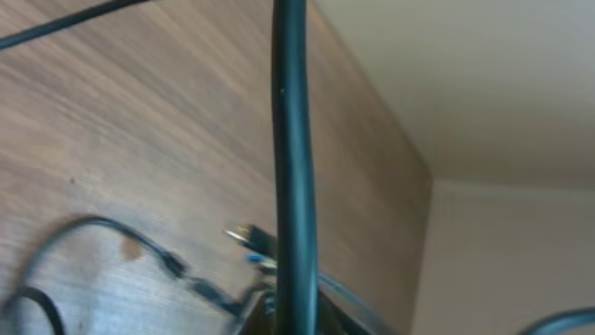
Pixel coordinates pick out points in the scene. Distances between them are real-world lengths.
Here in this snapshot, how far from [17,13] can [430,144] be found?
0.73 m

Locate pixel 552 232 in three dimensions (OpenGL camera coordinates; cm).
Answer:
(48.3, -12.2, -88.1)

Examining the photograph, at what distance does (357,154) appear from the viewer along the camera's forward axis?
689 millimetres

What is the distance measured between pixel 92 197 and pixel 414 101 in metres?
0.55

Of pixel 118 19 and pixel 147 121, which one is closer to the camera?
pixel 118 19

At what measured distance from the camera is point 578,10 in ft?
1.61

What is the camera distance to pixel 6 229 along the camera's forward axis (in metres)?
0.28

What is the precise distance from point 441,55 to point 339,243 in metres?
0.29

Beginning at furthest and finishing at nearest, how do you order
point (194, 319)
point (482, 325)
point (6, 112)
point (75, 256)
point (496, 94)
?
point (482, 325), point (496, 94), point (194, 319), point (75, 256), point (6, 112)

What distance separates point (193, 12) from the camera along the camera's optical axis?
0.41 meters

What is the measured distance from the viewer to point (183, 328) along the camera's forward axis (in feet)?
1.35

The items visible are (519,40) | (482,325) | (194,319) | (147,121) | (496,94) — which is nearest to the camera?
(147,121)

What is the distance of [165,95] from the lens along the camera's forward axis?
1.262 feet

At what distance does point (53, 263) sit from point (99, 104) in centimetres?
11.4

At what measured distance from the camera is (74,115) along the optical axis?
31.7 cm

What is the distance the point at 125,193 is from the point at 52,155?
64 millimetres

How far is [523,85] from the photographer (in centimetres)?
63.4

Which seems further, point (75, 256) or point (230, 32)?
point (230, 32)

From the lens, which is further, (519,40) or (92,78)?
(519,40)

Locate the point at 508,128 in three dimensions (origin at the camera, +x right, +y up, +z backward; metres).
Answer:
(0.340, 0.063, -0.748)

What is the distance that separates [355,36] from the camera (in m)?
0.63

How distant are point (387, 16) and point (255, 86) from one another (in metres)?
0.21

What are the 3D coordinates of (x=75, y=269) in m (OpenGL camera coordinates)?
(-0.154, -0.070, -0.323)
